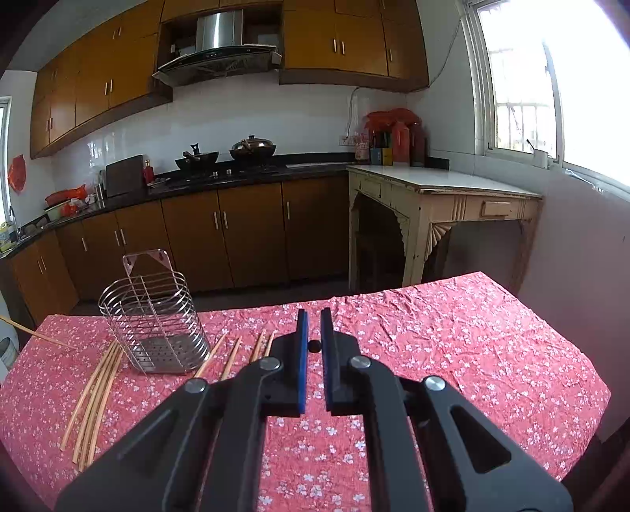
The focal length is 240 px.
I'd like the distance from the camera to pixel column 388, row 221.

Its depth is about 1.40 m.

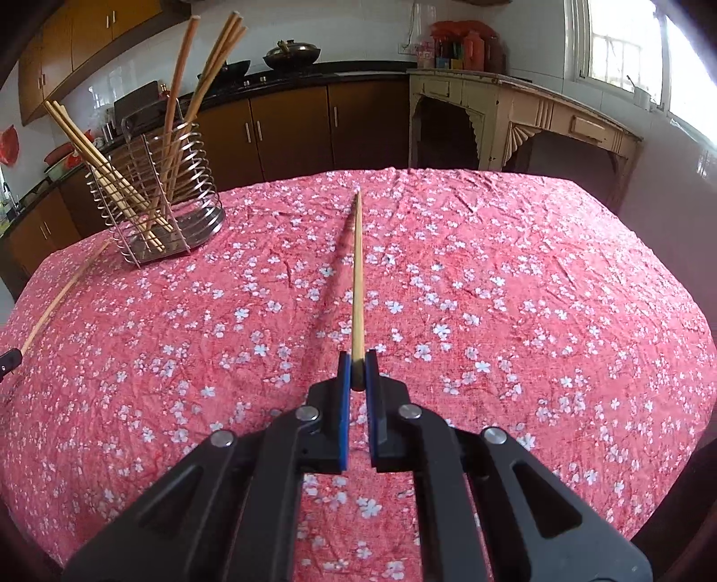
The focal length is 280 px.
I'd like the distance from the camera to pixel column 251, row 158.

Its depth is about 1.22 m.

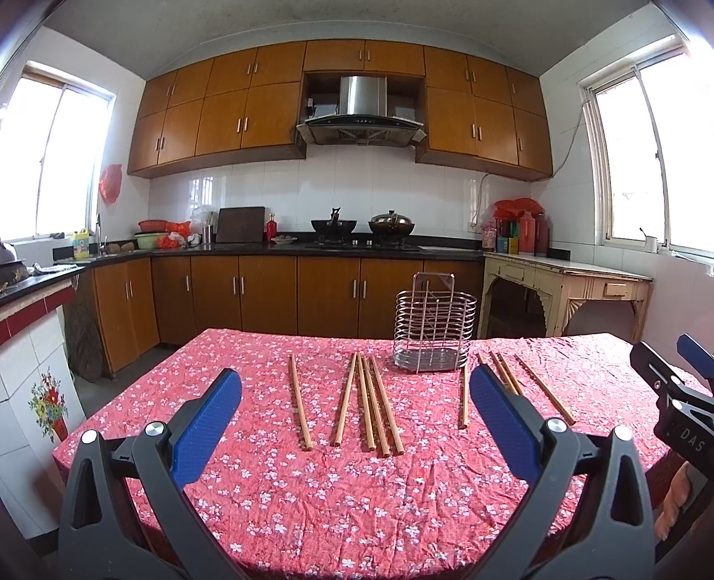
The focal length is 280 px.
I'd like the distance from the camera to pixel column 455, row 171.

Its depth is about 2.04 m.

